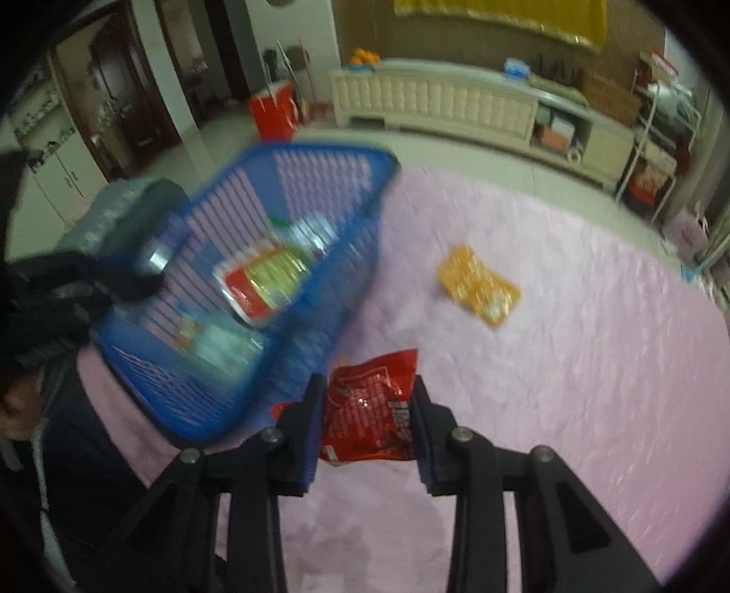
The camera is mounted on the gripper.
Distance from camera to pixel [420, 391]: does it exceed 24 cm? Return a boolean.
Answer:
false
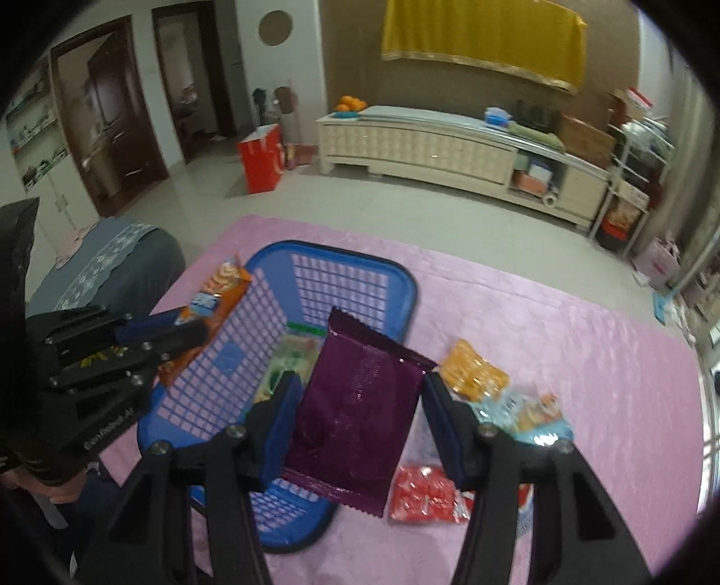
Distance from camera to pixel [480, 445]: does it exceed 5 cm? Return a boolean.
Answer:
true
